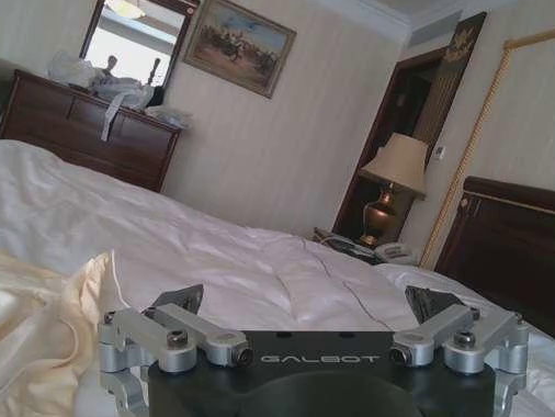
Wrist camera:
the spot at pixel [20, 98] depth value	297 cm
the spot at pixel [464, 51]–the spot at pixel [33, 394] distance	303 cm
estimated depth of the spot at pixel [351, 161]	399 cm
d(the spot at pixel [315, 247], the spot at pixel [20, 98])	250 cm
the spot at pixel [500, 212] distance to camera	197 cm
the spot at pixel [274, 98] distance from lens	377 cm
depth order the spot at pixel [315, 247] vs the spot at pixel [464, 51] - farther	the spot at pixel [464, 51]
